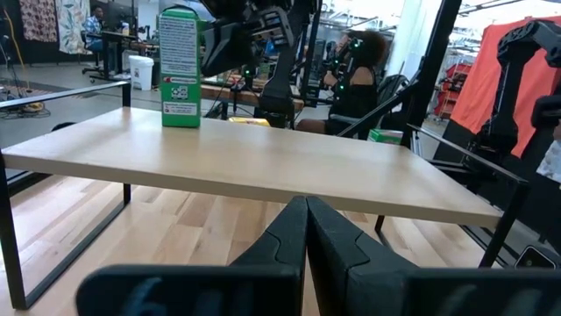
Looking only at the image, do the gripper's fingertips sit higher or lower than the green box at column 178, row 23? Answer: In the image, the gripper's fingertips appear lower than the green box at column 178, row 23.
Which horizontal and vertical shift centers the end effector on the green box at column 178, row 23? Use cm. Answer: Approximately 11.9 centimetres to the left and 8.9 centimetres up.
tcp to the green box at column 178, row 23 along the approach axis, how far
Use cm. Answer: Close to 22.7 centimetres.
